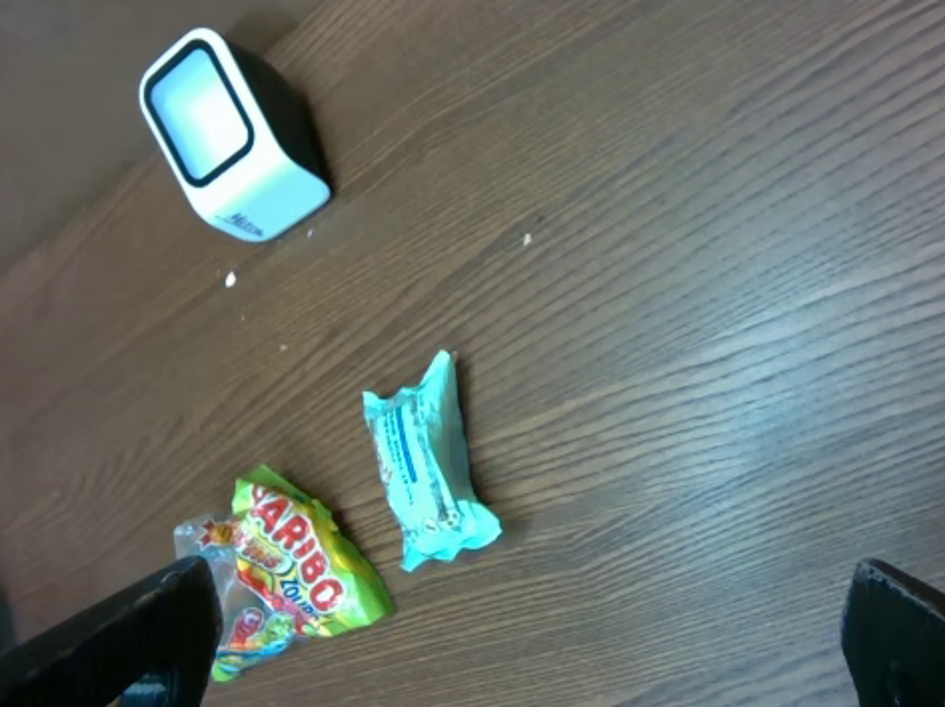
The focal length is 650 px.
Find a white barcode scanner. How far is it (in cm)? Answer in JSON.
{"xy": [224, 112], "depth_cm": 44.3}
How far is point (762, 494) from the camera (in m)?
0.336
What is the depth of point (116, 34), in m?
0.490
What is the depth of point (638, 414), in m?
0.369
